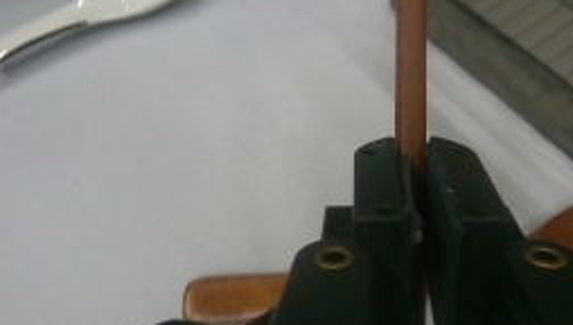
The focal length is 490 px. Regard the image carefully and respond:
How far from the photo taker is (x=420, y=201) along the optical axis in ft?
0.29

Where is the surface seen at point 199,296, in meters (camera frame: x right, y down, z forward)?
(-0.028, 0.045, 0.170)

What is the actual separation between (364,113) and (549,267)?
14.9 cm

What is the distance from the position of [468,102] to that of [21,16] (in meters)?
0.23

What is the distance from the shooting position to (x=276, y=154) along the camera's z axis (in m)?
0.20

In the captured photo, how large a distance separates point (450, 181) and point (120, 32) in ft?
0.71

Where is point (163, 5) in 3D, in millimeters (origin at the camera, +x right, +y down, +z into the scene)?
(-59, -77, 251)

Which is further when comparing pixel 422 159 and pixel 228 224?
pixel 228 224

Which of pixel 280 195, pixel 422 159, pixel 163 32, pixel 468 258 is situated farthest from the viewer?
pixel 163 32

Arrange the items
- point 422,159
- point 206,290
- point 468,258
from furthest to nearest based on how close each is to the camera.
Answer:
point 206,290, point 422,159, point 468,258

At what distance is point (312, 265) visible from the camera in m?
0.07

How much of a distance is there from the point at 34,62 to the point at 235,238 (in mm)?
141

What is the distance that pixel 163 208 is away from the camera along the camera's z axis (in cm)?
19.8

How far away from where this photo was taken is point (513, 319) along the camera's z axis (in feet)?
0.21

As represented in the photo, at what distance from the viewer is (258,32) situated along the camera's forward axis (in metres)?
0.24

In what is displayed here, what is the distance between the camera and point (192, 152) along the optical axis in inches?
8.27

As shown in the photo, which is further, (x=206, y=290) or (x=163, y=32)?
(x=163, y=32)

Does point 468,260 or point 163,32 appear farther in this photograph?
point 163,32

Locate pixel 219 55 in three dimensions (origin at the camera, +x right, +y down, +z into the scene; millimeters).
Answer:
(-30, -50, 237)

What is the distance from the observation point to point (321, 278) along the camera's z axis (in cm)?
6.4

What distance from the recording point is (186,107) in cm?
22.3

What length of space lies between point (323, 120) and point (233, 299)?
0.269 feet

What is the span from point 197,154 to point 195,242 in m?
0.04
